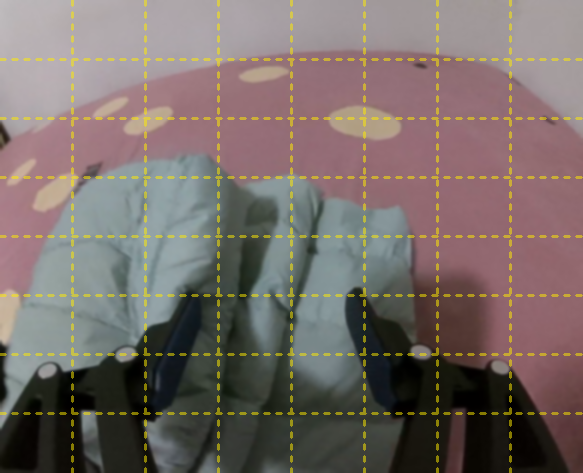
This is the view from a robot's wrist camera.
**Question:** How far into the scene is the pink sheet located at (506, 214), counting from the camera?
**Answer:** ~285 mm.

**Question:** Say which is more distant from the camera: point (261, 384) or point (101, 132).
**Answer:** Point (101, 132).

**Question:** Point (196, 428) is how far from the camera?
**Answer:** ~100 mm.

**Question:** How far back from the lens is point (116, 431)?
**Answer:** ~43 mm.

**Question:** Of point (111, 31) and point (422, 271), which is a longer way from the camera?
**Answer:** Point (111, 31).

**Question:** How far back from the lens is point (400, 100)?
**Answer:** ~446 mm.

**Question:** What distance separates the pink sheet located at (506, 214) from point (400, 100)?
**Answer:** ~277 mm.

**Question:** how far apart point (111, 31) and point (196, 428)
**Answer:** ~772 mm.

